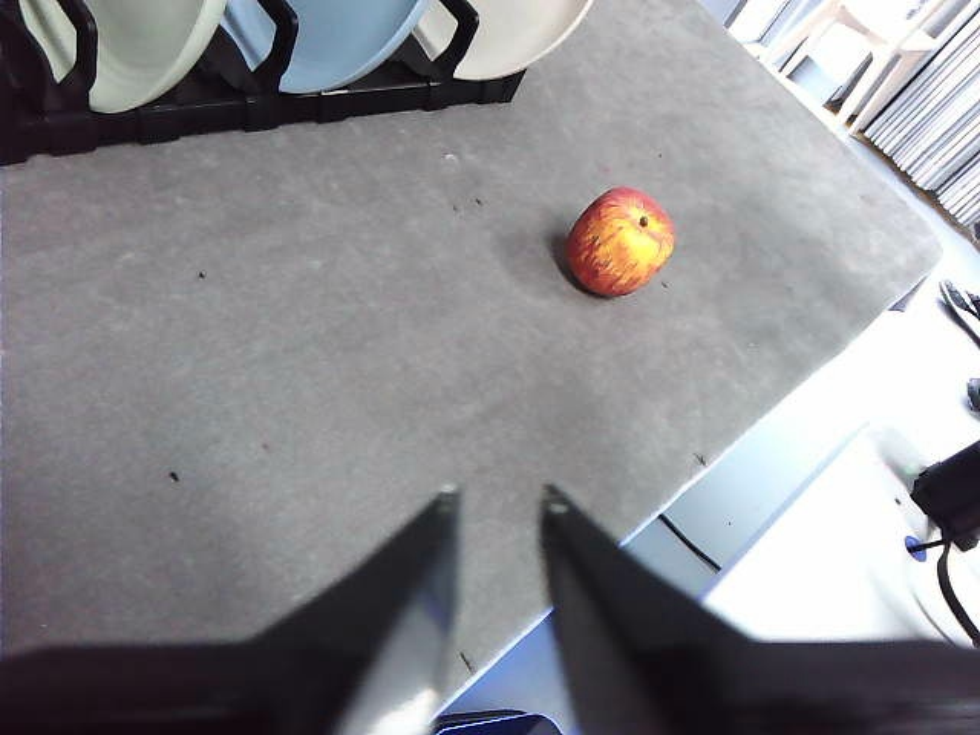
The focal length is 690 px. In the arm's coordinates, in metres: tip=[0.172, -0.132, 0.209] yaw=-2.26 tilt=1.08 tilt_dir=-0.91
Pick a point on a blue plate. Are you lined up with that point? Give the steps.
Blue plate: at (345, 39)
Where the gripper would land, going straight down: (306, 733)
Gap right in the image ≈ -0.054 m, ignoring height (the point only appears right of the landing spot because of the viewpoint)
Gap up in the image ≈ 0.388 m
Image right, in the arm's axes = (cos(yaw), sin(yaw)) = (cos(-2.26), sin(-2.26)) = (-0.636, -0.772)
Image up, in the arm's axes = (-sin(yaw), cos(yaw)) = (0.772, -0.636)
Move = gap right × image right + gap up × image up = -0.054 × (-0.636, -0.772) + 0.388 × (0.772, -0.636) = (0.334, -0.205) m
Target = tip + move = (0.172, -0.132) + (0.334, -0.205) = (0.506, -0.337) m
Length of the move = √(0.334² + (-0.205)²) = 0.392 m
Lined up (within 0.02 m)? 0.392 ≥ 0.02, so no
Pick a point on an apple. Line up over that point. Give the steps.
Apple: at (620, 241)
Where the gripper would land, going straight down: (306, 733)
Gap right in the image ≈ 0.151 m
Gap up in the image ≈ 0.303 m
Image right, in the arm's axes = (cos(yaw), sin(yaw)) = (cos(-2.26), sin(-2.26)) = (-0.636, -0.772)
Image up, in the arm's axes = (-sin(yaw), cos(yaw)) = (0.772, -0.636)
Move = gap right × image right + gap up × image up = 0.151 × (-0.636, -0.772) + 0.303 × (0.772, -0.636) = (0.138, -0.309) m
Target = tip + move = (0.172, -0.132) + (0.138, -0.309) = (0.310, -0.441) m
Length of the move = √(0.138² + (-0.309)²) = 0.338 m
Lined up to begin with (within 0.02 m)? 0.338 ≥ 0.02, so no
